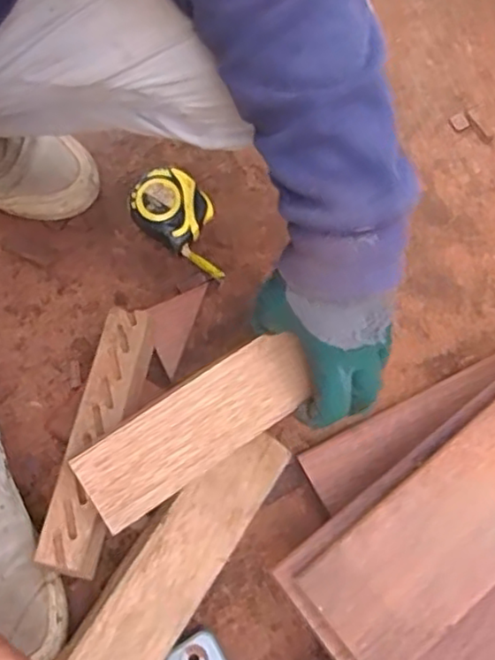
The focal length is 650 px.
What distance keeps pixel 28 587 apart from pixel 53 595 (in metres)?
0.02

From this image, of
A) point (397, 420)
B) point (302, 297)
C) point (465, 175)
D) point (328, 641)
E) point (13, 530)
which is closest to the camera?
point (302, 297)

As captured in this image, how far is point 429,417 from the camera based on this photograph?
59.3 cm

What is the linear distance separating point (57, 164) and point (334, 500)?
416 mm

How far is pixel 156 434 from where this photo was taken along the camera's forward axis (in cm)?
47.2

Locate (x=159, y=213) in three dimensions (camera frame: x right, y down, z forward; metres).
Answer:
(-0.087, -0.115, 0.629)

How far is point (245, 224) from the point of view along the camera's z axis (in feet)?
2.21

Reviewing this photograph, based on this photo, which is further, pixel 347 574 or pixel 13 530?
pixel 13 530

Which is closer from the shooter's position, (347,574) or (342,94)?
(342,94)

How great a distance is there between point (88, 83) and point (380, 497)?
0.36 m

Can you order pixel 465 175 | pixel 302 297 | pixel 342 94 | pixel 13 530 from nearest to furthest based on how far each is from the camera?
pixel 342 94 < pixel 302 297 < pixel 13 530 < pixel 465 175

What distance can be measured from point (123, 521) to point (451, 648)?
243 millimetres

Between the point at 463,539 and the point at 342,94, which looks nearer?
the point at 342,94

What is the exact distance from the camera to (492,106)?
736 mm

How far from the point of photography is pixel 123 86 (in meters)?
0.43

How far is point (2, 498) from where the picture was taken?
0.52m

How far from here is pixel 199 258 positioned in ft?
2.12

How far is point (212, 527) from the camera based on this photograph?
0.52 metres

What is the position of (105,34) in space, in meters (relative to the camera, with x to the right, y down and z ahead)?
(-0.092, -0.190, 0.406)

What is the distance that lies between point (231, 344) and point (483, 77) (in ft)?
1.40

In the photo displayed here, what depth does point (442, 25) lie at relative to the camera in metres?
0.77

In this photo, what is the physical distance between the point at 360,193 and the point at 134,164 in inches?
15.10

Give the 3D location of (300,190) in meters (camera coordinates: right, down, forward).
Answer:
(0.030, -0.083, 0.385)
